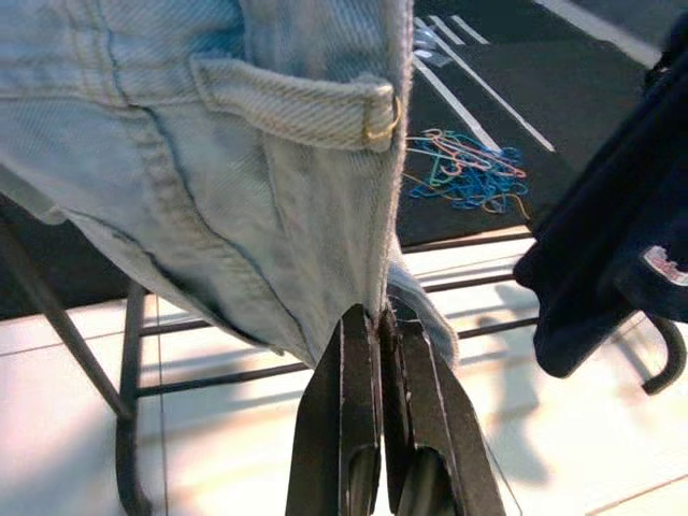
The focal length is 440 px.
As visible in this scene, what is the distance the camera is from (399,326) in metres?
0.085

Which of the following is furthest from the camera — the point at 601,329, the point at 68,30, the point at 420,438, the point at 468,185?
the point at 468,185

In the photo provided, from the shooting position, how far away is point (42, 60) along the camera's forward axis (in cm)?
11.6

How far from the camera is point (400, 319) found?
0.285ft

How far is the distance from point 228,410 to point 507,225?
0.761 metres

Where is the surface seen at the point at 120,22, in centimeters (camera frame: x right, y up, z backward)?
(-5.3, 5.6, -10.1)

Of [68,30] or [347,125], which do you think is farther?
[68,30]

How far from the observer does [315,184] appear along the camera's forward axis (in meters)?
0.097

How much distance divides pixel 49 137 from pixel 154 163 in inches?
1.43

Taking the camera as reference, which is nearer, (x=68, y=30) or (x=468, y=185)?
(x=68, y=30)

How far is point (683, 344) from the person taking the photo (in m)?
0.797

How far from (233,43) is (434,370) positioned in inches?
3.25

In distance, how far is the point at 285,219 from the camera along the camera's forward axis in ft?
0.416

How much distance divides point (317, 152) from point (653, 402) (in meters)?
1.045

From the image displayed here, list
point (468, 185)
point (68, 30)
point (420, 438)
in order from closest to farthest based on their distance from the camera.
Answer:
1. point (420, 438)
2. point (68, 30)
3. point (468, 185)

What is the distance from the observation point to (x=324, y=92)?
0.246 feet

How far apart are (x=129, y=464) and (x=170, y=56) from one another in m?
0.664

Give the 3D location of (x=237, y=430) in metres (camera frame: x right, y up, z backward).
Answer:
(-0.188, -0.298, -0.746)

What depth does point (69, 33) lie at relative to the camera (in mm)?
108

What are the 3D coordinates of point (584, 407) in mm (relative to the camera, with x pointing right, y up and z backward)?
(468, -292, -836)

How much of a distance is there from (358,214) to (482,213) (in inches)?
41.34

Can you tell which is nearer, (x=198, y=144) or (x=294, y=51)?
(x=294, y=51)

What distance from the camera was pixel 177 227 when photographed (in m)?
0.154
